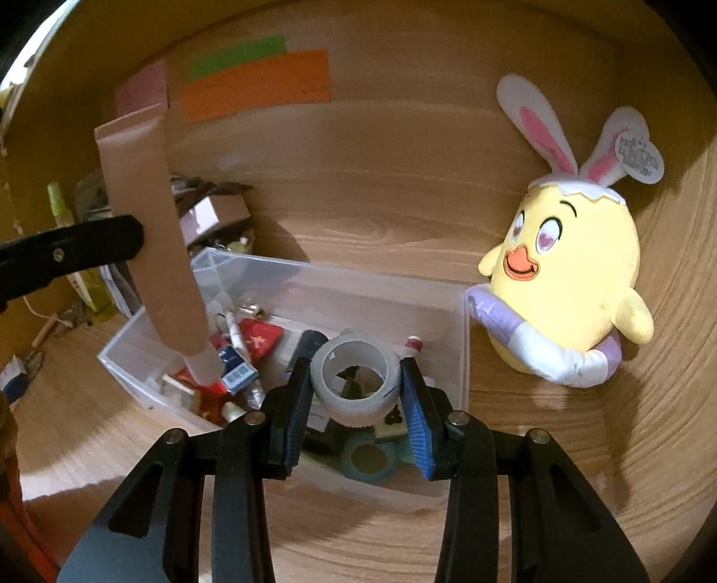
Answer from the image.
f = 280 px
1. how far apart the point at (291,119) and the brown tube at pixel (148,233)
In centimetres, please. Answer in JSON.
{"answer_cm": 23.7}
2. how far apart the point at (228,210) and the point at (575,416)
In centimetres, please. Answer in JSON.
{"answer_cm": 43.2}
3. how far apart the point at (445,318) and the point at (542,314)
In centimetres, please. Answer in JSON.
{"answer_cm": 8.5}
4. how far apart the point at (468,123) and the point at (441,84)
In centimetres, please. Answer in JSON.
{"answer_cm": 4.8}
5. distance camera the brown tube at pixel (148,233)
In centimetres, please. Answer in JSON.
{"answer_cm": 9.1}
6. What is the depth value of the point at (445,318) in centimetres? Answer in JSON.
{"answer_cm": 22.8}
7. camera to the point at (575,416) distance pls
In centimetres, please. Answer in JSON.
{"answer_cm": 17.8}
